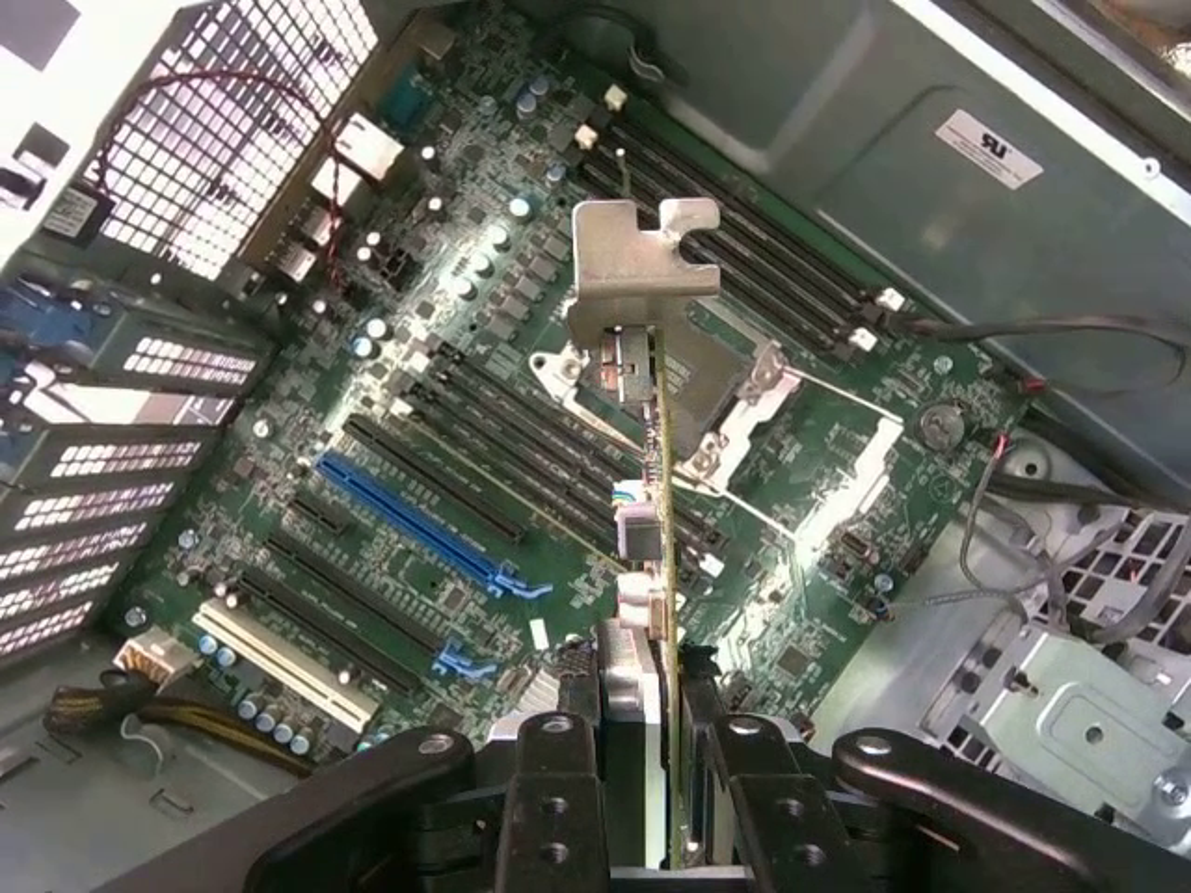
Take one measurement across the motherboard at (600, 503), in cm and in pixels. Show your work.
Physical size ~ 29.6 cm
Edge pixels: (274, 301), (850, 658)
Apparent size = sqrt((850 - 274)**2 + (658 - 301)**2) = 678 px
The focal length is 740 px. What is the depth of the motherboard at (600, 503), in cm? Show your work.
Depth = focal length * physical size / apparent size = 740 * 29.6 / 678 = 32.3 cm
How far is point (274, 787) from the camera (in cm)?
30.3
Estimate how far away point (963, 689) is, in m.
0.343
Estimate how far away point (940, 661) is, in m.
0.343
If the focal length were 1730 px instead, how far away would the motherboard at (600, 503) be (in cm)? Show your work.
Depth = focal length * physical size / apparent size = 1730 * 29.6 / 678 = 75.5 cm
